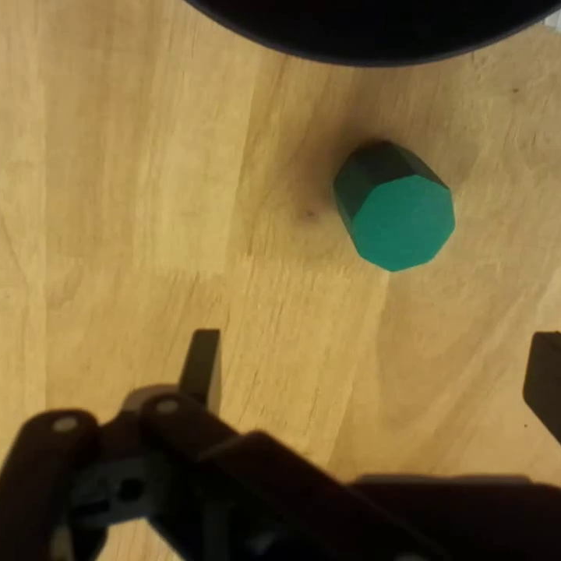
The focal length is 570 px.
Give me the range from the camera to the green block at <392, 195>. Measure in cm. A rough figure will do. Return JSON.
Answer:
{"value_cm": 20}
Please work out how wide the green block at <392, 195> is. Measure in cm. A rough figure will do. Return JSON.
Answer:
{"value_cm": 4}
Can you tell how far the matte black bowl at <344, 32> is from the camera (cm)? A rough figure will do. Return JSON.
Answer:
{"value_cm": 16}
